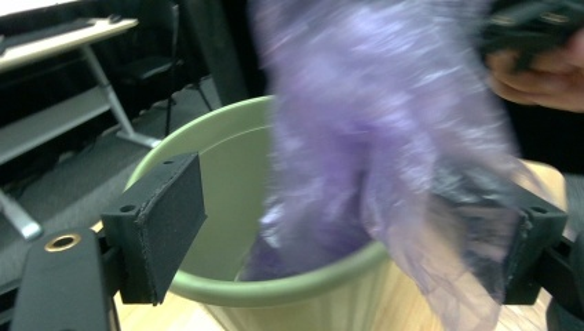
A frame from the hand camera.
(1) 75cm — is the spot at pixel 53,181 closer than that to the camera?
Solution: No
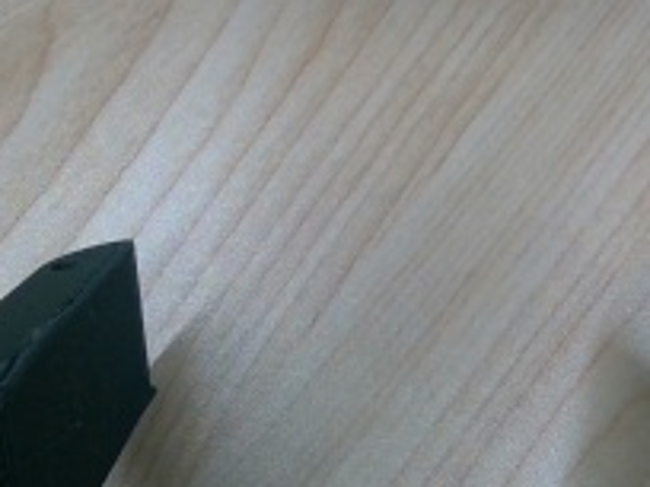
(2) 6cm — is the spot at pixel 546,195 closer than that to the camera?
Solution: No
